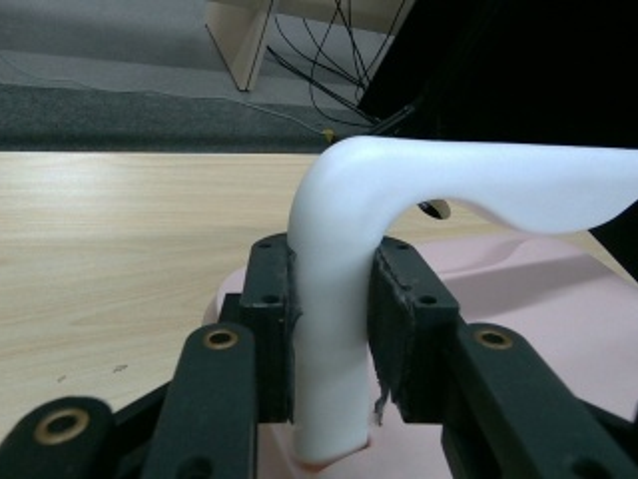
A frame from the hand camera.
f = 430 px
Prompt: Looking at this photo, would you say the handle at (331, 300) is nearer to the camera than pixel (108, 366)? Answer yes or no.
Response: Yes

